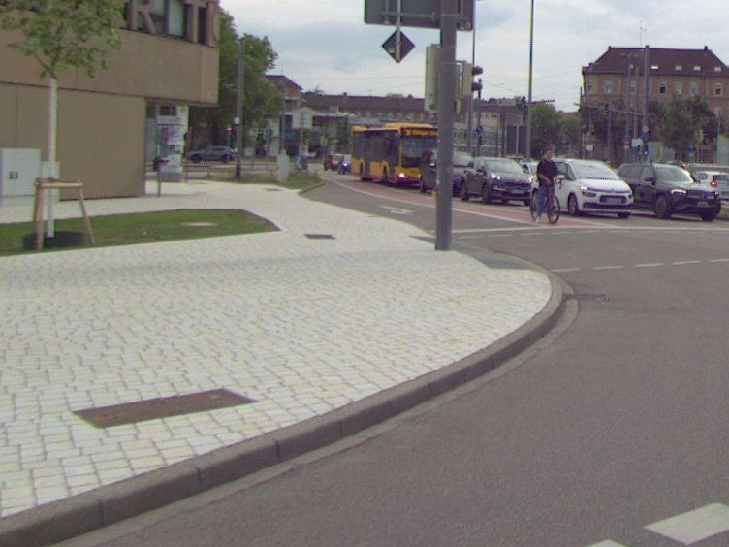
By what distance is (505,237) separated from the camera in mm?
18887

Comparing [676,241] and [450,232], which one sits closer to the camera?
[676,241]

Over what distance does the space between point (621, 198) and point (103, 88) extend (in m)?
14.6

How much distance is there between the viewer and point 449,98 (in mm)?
16135

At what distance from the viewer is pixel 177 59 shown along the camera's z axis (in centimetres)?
3096

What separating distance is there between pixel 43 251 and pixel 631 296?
8.87 meters

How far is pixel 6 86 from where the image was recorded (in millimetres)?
25277

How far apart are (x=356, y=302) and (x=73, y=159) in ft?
63.0

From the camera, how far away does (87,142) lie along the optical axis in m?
27.9

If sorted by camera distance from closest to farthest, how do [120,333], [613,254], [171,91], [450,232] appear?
[120,333], [613,254], [450,232], [171,91]

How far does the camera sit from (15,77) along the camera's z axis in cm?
2540

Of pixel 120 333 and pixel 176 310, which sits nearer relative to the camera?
pixel 120 333

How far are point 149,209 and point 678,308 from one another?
1757 centimetres

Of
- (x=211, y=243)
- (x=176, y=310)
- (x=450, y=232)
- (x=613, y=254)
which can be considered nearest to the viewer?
(x=176, y=310)

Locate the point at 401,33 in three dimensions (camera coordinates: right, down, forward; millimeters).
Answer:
(633, -3909, 16287)

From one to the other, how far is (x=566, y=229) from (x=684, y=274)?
7.79 m

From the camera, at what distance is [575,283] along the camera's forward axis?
11863mm

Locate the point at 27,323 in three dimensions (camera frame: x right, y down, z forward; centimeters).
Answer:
(-284, 38, 931)

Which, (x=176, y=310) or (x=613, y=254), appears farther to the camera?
(x=613, y=254)

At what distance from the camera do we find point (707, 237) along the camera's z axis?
18.3 metres

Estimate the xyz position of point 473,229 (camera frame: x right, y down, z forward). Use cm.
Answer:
(235, -89, 2066)

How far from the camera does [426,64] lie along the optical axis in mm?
16288

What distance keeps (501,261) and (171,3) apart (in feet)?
66.1
